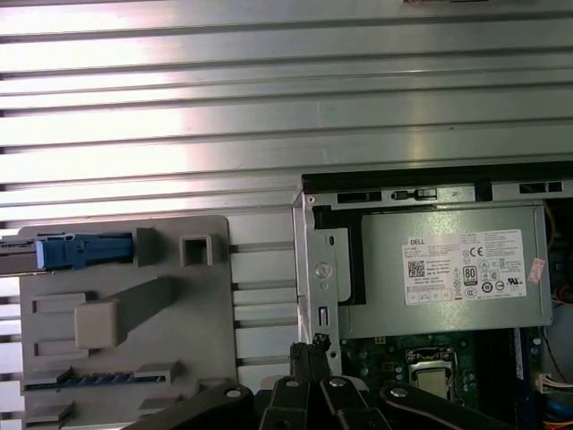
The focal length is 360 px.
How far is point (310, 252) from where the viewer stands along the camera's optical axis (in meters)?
0.206

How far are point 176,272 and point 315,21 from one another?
307 millimetres

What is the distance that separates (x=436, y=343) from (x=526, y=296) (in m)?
0.157

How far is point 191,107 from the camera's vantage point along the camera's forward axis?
0.378m

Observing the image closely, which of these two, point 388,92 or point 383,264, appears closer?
point 383,264

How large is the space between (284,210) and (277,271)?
6.5 centimetres

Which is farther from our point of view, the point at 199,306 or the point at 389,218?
the point at 199,306

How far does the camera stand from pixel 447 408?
9.7 centimetres

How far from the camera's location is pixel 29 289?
14.18 inches

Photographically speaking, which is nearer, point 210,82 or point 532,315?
point 532,315

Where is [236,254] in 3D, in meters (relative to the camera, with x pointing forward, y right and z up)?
(0.374, -0.052, -0.038)

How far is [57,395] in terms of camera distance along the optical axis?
1.167 feet

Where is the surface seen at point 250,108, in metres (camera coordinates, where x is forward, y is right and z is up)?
(0.379, -0.039, 0.118)

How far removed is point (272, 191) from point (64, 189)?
222 mm

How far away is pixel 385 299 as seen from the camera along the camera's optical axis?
21.8 centimetres

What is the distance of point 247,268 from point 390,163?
0.190 m

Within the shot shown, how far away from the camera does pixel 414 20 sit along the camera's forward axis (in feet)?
1.263

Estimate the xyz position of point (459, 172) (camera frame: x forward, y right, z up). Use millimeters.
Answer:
(210, 103, 28)

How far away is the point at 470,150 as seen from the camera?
0.383 meters

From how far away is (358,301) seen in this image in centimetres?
20.8

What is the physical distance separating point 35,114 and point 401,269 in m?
0.400
